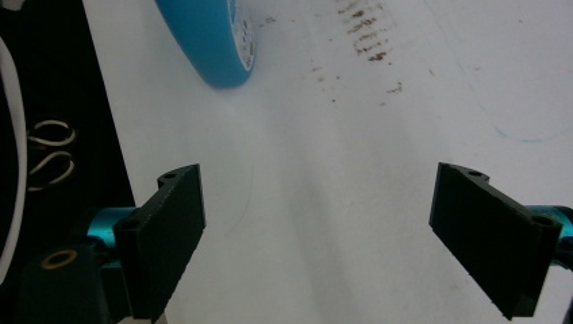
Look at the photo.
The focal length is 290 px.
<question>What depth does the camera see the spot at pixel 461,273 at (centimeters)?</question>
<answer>The depth is 22 cm.</answer>
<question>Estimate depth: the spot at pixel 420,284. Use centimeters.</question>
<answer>I'd say 22 cm.</answer>
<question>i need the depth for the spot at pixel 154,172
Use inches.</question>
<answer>Somewhere near 10 in.</answer>
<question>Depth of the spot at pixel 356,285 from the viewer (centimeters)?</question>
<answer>Its depth is about 22 cm.</answer>
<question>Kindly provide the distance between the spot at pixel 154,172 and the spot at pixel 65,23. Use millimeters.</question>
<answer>Straight line: 300 mm.</answer>
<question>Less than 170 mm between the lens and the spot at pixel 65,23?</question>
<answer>No</answer>
